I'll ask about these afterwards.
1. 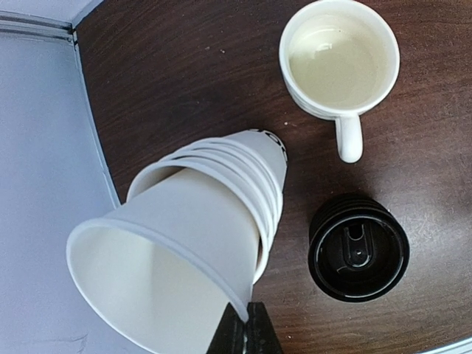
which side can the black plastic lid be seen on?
Right
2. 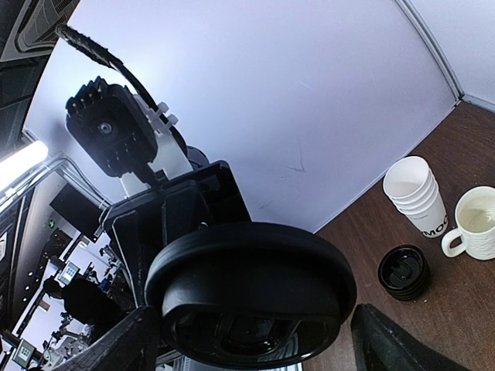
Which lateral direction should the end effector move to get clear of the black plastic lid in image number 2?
Left
